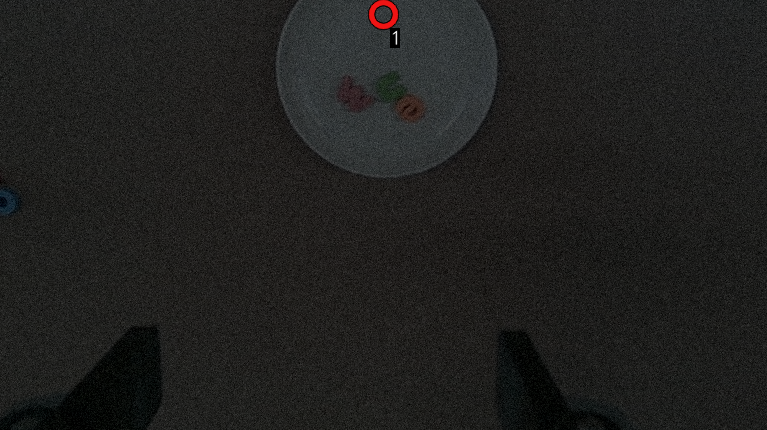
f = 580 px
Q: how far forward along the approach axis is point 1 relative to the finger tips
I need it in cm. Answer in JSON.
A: {"answer_cm": 37.5}
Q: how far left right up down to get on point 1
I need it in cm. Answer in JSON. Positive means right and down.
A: {"right_cm": 2.5, "down_cm": -12.6}
